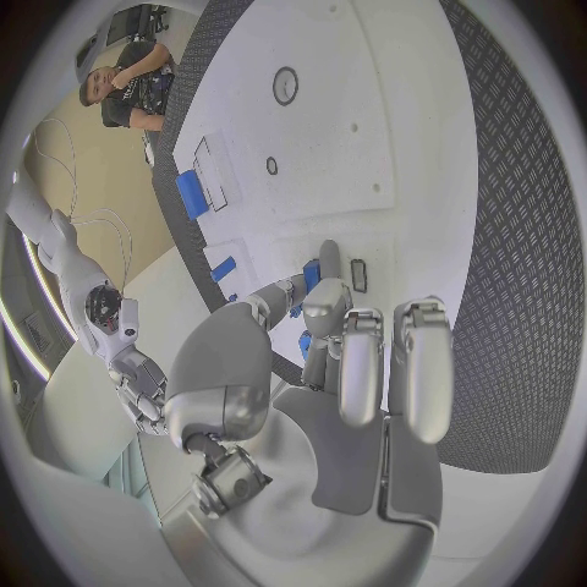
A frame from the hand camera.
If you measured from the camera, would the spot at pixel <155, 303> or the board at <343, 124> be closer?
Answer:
the board at <343, 124>
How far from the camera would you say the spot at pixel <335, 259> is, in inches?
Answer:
4.5 in
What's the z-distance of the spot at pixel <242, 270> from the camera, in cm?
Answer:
22.4 cm
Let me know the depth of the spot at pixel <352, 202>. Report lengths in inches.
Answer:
3.6 in
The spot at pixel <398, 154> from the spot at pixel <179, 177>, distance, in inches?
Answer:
10.1 in
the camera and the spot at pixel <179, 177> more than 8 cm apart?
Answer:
yes
